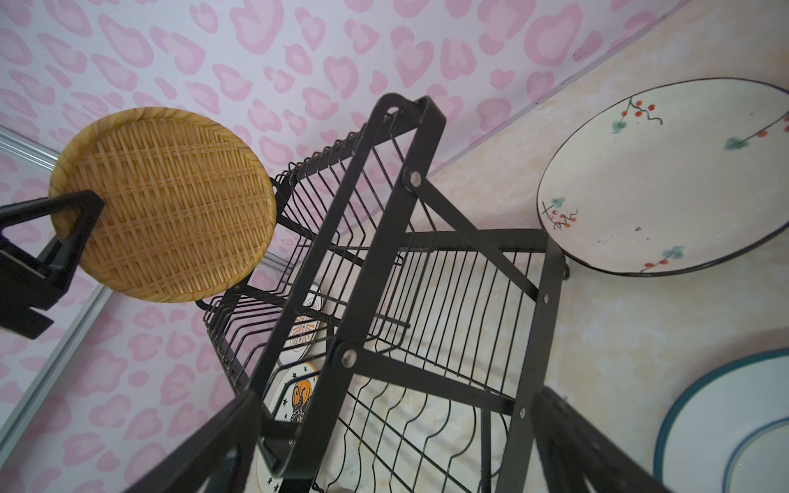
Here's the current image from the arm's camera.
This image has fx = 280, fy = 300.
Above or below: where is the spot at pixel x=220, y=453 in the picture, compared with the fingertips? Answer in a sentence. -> The spot at pixel x=220, y=453 appears below the fingertips in the picture.
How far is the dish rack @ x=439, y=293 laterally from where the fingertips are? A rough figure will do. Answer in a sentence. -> The lateral shift required before the jaws line up with the dish rack @ x=439, y=293 is 8 centimetres right.
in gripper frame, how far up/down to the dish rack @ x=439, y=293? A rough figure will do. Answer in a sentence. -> The TCP, moving up or down in the tool frame to center on the dish rack @ x=439, y=293, needs to go 16 centimetres down.
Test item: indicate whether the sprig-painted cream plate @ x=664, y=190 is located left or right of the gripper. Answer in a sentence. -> Compared with the jaws, the sprig-painted cream plate @ x=664, y=190 is off to the right.
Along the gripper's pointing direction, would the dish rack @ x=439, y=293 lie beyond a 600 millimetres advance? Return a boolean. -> False
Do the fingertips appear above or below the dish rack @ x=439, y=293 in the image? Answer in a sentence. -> The fingertips appear below the dish rack @ x=439, y=293 in the image.
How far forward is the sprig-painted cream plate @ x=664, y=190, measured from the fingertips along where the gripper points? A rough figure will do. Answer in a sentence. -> In the gripper's forward direction, the gap from the tips to the sprig-painted cream plate @ x=664, y=190 measures 20 centimetres.
